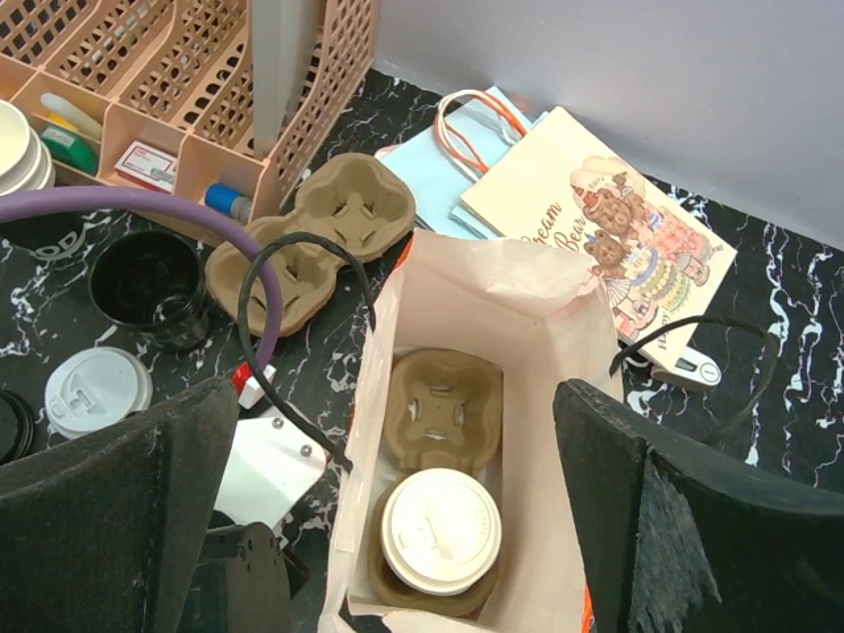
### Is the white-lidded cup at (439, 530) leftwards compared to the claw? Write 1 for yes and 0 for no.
0

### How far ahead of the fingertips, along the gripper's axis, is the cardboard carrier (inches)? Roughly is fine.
8

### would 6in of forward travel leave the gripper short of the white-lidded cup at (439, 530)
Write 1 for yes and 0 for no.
0

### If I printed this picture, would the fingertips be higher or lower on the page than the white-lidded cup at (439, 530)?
higher

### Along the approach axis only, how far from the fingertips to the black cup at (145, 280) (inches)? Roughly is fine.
11

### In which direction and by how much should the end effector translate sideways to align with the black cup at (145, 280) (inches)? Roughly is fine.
left: 9

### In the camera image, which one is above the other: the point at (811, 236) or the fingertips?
the point at (811, 236)

